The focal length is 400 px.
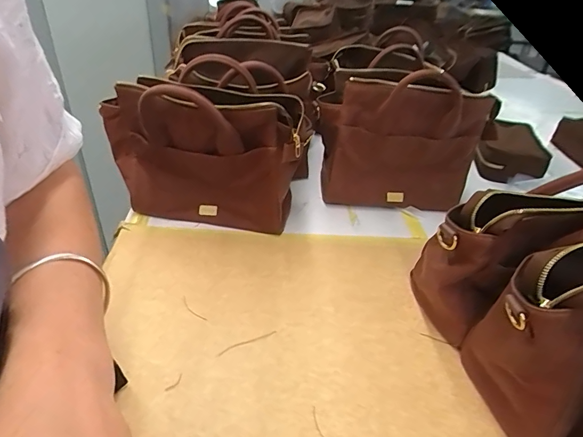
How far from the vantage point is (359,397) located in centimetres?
41.8

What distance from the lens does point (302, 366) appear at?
441mm

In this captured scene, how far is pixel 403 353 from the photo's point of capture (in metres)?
0.46

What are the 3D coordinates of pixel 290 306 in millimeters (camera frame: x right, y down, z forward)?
(-1, 112, 507)

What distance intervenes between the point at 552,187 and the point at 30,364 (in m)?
0.44

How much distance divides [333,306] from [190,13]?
102.3cm

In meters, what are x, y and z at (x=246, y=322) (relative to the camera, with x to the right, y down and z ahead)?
(-0.054, 0.125, 0.480)

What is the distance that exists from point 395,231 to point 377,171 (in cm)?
10.3

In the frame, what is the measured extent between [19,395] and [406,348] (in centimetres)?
39.9

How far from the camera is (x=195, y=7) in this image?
118.0 cm

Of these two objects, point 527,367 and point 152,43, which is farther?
point 152,43

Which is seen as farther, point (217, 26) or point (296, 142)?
point (217, 26)

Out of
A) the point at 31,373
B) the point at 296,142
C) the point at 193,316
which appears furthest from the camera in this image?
the point at 296,142

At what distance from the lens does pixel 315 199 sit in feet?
2.30

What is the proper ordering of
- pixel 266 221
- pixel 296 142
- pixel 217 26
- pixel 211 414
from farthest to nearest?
pixel 217 26
pixel 266 221
pixel 296 142
pixel 211 414

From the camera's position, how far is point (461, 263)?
422mm

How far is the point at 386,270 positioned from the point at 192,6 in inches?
39.58

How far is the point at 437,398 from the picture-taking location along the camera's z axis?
42.4cm

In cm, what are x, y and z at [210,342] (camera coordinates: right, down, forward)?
(-9.2, 14.0, 45.0)

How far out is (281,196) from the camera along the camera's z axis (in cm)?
57.7

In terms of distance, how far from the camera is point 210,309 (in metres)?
0.49

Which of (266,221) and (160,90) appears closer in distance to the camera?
(160,90)

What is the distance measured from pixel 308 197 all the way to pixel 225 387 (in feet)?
1.23
